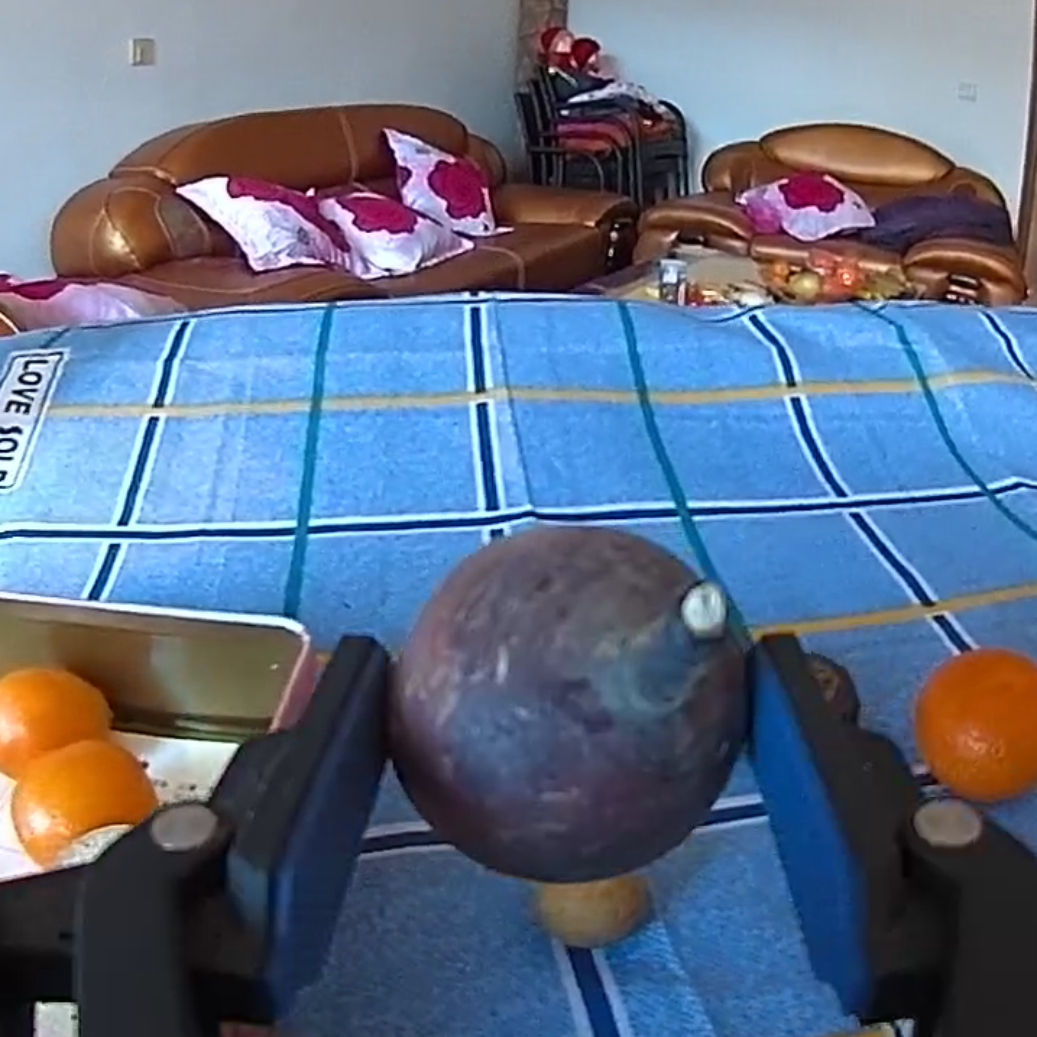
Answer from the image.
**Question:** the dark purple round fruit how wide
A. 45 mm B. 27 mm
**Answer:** A

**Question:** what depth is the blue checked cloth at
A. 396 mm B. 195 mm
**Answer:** A

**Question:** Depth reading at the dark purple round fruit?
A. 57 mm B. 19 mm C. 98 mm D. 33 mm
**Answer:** C

